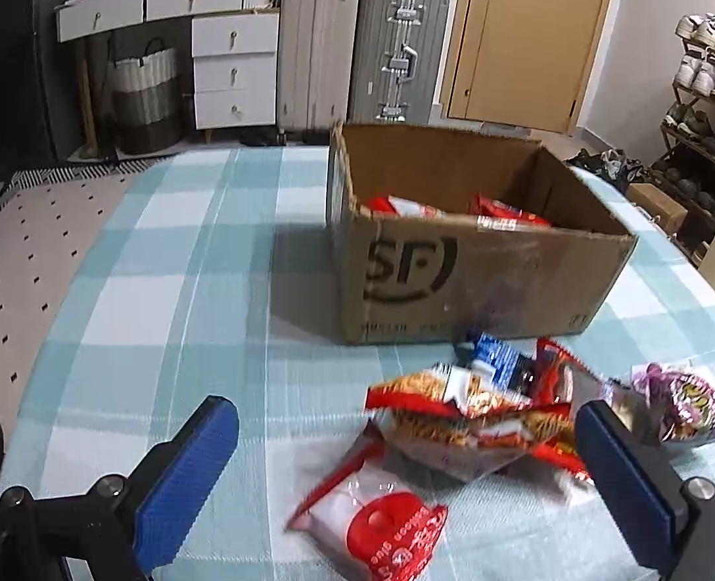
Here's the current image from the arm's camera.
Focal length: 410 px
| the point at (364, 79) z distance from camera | 1885 millimeters |
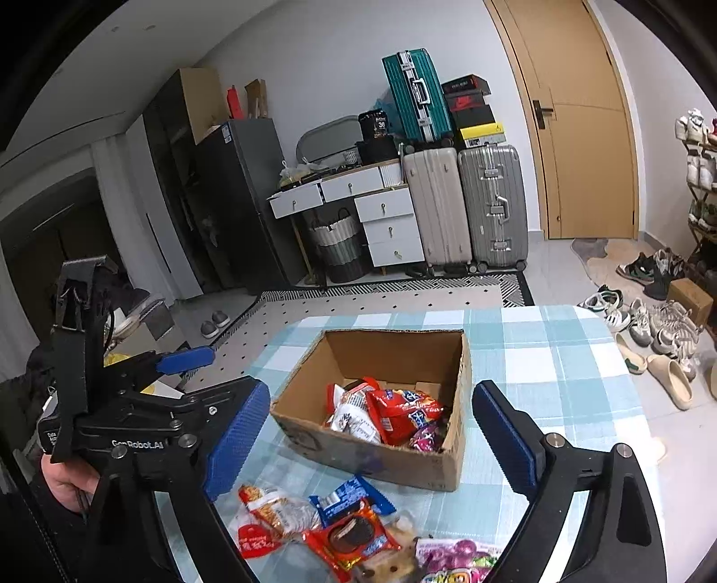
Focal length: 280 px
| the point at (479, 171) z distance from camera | 1403 millimeters |
